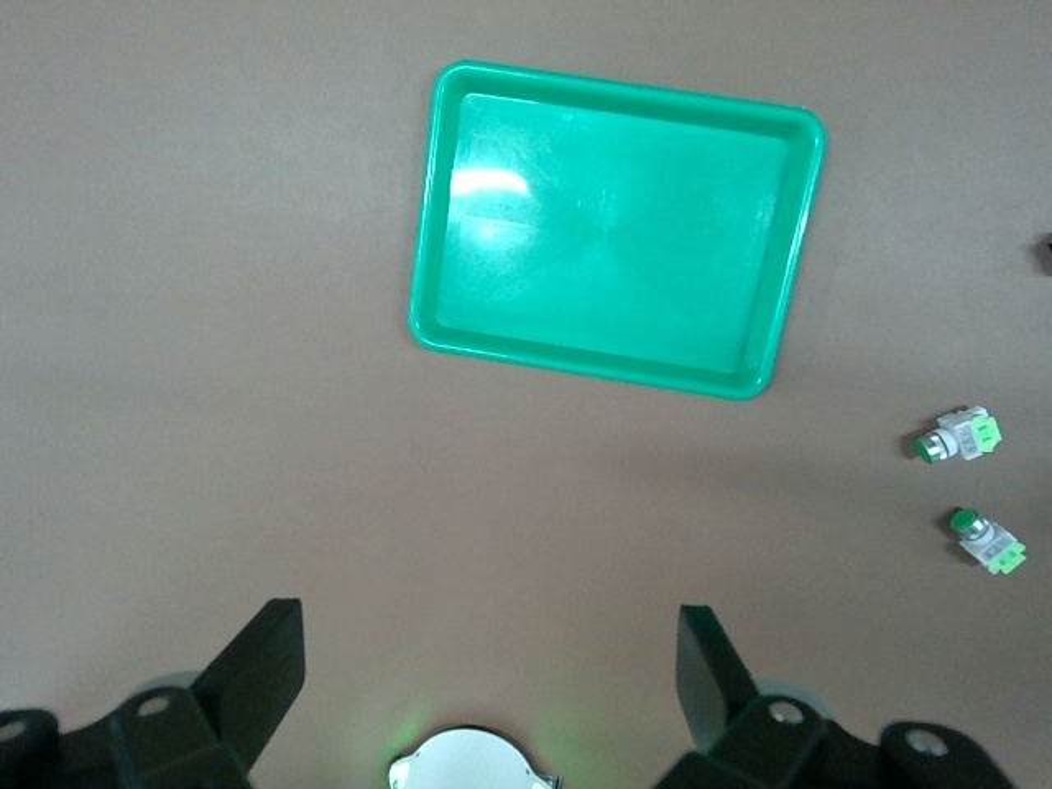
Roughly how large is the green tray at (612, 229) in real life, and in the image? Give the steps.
Actual size ≈ 33.4 cm
Opposite edges: (423, 204), (797, 257)
Apparent size = √((797 - 423)² + (257 - 204)²) = 378 px
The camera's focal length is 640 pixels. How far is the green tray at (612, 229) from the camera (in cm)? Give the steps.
Distance from the camera = focal length · actual size / apparent size = 640 · 33.4 / 378 = 56.6 cm
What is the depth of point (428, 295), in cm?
60.0
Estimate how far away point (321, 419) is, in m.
0.65
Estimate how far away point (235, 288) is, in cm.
62.3
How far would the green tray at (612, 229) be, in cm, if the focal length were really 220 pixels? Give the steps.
Distance from the camera = focal length · actual size / apparent size = 220 · 33.4 / 378 = 19.4 cm
